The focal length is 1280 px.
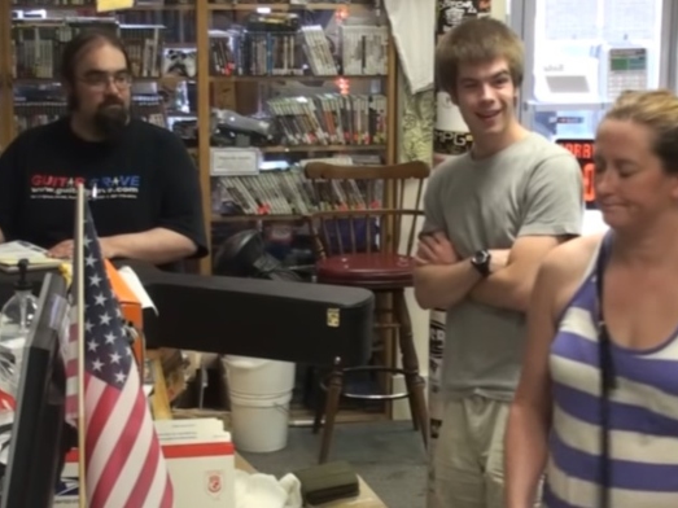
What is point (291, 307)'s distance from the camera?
7.61 feet

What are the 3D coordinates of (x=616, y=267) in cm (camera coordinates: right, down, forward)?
(41, 2, 186)

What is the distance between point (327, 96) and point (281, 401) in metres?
1.16

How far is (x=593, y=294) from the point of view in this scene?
1857 mm

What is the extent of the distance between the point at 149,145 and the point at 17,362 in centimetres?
160

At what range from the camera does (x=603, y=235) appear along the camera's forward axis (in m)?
1.93

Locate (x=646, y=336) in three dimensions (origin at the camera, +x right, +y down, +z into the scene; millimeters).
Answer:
(432, 116, 1783)

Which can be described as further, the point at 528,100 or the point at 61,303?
the point at 528,100

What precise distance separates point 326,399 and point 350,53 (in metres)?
1.29

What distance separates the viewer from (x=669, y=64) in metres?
5.49

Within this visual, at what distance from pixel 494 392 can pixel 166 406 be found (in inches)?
24.5

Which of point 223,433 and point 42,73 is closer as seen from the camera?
point 223,433

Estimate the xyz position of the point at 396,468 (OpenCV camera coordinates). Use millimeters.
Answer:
(197, 739, 4395)

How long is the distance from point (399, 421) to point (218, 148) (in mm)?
1249

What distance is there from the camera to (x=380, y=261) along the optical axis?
4490 mm

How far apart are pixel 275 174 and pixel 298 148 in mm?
133

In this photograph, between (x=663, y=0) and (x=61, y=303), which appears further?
(x=663, y=0)

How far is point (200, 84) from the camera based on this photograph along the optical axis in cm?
466

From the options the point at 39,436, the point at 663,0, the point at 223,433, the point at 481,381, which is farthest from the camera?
the point at 663,0

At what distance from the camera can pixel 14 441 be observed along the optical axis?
1261 mm

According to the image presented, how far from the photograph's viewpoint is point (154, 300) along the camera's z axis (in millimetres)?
2464

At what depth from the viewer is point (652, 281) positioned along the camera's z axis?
1.81 m

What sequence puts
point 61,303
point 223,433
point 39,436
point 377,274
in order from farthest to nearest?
point 377,274, point 223,433, point 61,303, point 39,436
